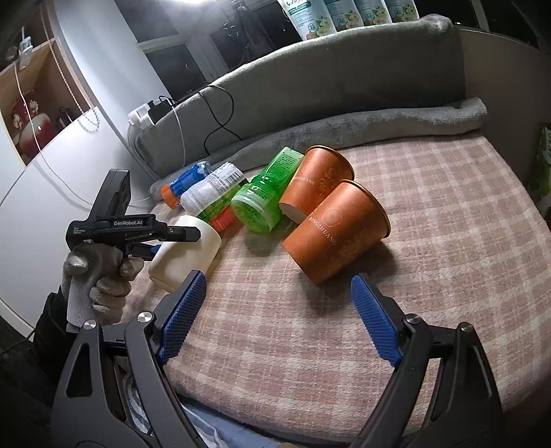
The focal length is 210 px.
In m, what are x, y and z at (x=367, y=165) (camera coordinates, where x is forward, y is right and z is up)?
(0.292, 0.136, 0.078)

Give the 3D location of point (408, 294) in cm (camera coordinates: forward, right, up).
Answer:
(15.1, 11.4, -6.6)

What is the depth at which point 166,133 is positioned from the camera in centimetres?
46.8

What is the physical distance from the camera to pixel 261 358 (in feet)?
0.552

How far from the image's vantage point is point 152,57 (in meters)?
0.602

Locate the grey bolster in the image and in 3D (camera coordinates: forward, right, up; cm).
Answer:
(344, 128), at (32.6, 11.5, 15.3)

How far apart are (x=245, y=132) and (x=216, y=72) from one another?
34.31 inches

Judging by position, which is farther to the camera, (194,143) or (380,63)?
(194,143)

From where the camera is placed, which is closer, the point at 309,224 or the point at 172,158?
the point at 309,224

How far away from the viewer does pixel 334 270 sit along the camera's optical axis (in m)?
0.176

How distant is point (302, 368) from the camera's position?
14.8cm

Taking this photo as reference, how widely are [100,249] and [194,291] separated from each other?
17.5cm

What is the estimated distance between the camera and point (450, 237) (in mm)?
162

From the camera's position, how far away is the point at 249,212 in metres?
0.261

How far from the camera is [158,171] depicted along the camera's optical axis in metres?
0.576

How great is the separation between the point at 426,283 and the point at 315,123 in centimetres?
30.9

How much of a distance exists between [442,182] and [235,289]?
29.5cm

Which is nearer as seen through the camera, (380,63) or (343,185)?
(343,185)
